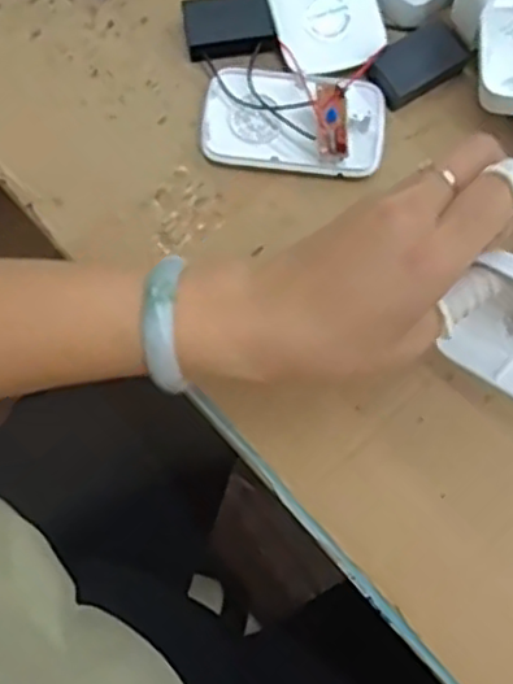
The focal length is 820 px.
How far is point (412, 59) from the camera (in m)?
0.440
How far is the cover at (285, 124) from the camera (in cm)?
43.8
